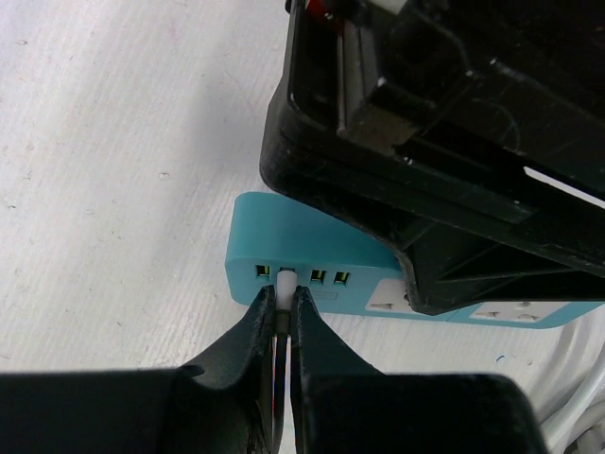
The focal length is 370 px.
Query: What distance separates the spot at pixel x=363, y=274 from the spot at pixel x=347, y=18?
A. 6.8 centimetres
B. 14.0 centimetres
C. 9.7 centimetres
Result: C.
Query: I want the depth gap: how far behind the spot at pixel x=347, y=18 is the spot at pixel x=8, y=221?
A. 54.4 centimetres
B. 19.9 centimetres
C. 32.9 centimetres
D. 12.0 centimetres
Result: D.
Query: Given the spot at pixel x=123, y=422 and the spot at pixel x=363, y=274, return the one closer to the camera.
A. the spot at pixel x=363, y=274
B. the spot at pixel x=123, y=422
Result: B.
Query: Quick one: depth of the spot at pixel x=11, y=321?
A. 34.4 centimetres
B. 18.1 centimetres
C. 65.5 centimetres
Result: B.
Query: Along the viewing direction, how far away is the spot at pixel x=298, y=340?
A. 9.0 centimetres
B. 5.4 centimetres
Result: A.
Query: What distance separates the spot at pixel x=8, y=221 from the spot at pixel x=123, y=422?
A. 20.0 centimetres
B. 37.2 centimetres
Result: A.
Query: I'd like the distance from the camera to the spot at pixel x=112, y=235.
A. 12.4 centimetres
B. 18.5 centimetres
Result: B.
